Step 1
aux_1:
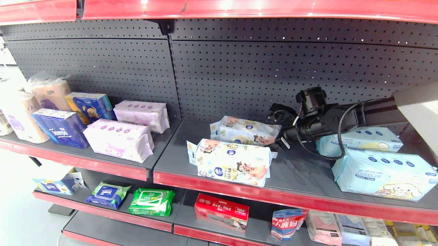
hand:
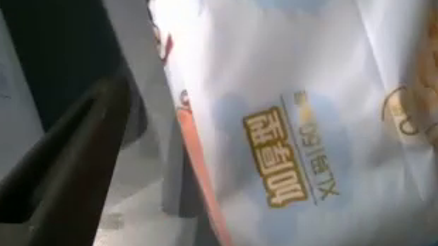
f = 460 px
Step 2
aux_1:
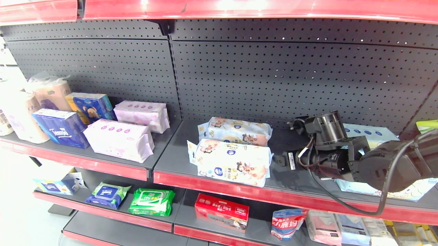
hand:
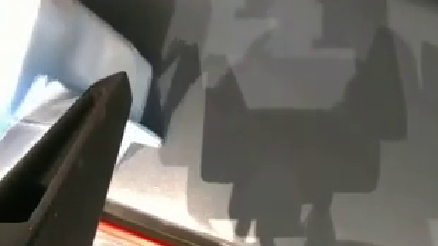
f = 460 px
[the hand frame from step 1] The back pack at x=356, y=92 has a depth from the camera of 3.2 in.
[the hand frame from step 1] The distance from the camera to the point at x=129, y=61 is 7.3 in.
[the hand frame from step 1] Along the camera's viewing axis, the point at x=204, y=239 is 7.4 in out.
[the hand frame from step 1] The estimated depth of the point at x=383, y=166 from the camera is 3.2 in.
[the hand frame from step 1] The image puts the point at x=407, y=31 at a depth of 3.2 in.
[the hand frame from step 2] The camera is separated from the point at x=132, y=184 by 8.2 in.
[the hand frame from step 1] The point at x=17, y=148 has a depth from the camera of 5.7 in.
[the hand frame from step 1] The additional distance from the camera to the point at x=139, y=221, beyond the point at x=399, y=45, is 4.2 in.
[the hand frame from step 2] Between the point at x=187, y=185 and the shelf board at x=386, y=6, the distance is 4.8 in.
